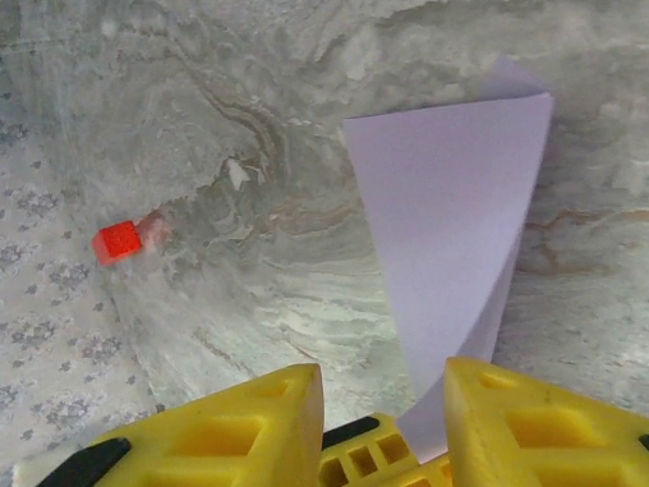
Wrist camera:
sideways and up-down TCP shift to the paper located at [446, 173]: Right by 2 cm; up by 1 cm.
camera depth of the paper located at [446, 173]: 17 cm.
